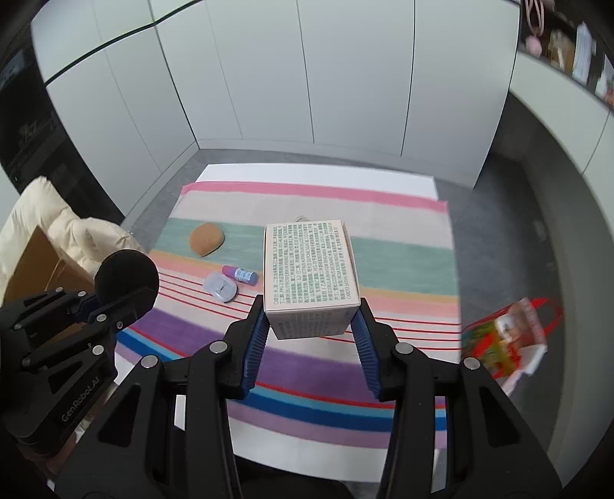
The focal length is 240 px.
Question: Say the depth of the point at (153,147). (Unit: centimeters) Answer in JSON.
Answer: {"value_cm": 113.3}

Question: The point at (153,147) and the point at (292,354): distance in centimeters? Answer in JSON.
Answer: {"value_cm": 144.5}

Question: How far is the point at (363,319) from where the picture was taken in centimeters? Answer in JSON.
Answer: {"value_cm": 9.5}

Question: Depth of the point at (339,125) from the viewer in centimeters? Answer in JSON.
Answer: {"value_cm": 106.2}

